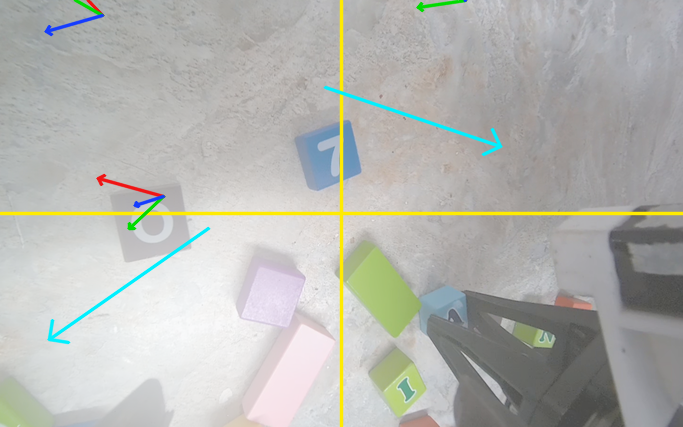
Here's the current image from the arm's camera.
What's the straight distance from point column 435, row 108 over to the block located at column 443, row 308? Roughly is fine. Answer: ~13 centimeters.
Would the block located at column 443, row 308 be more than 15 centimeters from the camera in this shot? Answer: Yes.
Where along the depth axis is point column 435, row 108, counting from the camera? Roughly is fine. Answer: ~22 centimeters.
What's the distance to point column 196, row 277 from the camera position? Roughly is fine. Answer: ~16 centimeters.
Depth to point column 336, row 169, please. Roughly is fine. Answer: ~17 centimeters.
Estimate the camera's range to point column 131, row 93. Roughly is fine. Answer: ~13 centimeters.
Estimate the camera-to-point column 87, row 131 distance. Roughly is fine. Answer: ~13 centimeters.
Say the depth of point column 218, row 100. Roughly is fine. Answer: ~15 centimeters.
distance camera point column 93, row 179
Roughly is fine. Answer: ~13 centimeters.
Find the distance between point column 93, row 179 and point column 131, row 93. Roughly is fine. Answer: ~4 centimeters.
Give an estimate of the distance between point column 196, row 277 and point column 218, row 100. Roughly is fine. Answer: ~9 centimeters.
